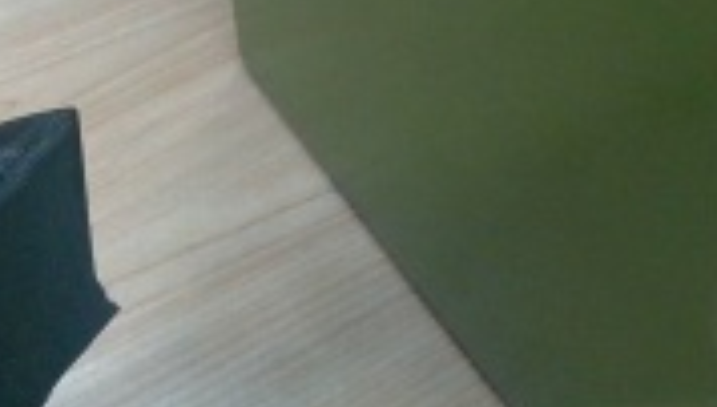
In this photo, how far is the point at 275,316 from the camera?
0.630 ft

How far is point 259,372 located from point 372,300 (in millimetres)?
29

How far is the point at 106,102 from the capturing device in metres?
0.226

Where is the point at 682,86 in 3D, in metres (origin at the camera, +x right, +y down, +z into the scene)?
(0.035, -0.013, 0.092)

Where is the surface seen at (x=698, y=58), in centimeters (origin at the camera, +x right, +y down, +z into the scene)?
(3.5, -1.5, 8.8)

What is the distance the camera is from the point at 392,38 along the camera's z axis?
0.149 meters

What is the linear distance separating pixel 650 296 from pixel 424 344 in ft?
0.260

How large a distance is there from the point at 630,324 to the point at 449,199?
0.044 m

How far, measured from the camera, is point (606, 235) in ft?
0.389

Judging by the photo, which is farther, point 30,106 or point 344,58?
point 30,106

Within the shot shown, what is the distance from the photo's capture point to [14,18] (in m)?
0.243

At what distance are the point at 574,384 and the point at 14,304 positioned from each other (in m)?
0.097

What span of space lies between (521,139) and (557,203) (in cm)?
1.1

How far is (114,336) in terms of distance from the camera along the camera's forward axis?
0.189m

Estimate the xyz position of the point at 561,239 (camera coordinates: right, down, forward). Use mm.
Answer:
(30, 5, 130)

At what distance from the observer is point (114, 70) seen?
9.15 inches

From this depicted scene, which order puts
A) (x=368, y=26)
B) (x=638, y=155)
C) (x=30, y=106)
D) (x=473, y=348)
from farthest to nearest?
1. (x=30, y=106)
2. (x=473, y=348)
3. (x=368, y=26)
4. (x=638, y=155)

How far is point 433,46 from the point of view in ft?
0.452

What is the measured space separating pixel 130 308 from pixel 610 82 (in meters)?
0.125

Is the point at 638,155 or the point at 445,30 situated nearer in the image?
the point at 638,155

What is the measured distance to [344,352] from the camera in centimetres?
18.7

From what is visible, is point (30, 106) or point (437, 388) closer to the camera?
point (437, 388)

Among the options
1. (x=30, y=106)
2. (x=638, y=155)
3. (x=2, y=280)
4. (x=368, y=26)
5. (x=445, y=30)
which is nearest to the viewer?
(x=2, y=280)
